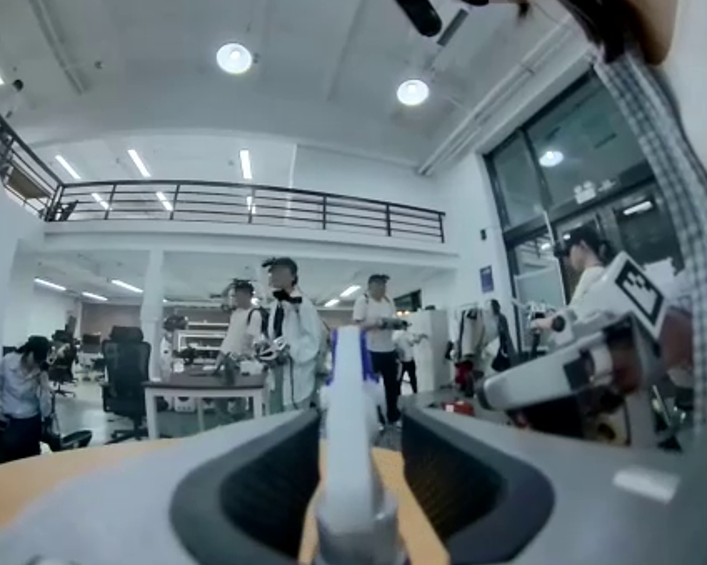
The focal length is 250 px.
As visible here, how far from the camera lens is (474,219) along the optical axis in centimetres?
394.7

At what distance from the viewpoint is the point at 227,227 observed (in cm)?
307.2

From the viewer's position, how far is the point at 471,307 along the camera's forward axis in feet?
12.495

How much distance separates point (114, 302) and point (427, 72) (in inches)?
293.81

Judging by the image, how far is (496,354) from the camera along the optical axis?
10.133 ft

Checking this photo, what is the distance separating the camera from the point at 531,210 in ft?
10.744

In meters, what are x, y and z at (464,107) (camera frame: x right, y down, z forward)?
(1.864, -2.942, 3.555)

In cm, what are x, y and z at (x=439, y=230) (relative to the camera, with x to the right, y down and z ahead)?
(162.5, -98.3, 459.3)

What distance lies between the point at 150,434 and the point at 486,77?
219.27 inches

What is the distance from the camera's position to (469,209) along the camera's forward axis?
13.289 feet

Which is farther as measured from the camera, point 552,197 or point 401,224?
point 401,224

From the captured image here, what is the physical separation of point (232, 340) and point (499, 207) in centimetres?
429.4

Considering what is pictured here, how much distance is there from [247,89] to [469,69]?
11.934ft

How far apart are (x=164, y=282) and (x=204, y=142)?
2907 millimetres

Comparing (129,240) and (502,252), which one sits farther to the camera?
(502,252)

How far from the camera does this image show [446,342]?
4.345 m

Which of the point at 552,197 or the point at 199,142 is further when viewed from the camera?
the point at 199,142

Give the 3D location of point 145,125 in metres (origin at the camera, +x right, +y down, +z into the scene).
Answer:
(-3.357, -2.587, 2.995)

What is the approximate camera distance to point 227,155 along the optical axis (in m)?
4.403

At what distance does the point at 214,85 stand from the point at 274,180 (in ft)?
7.725

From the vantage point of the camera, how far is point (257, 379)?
158.2 centimetres
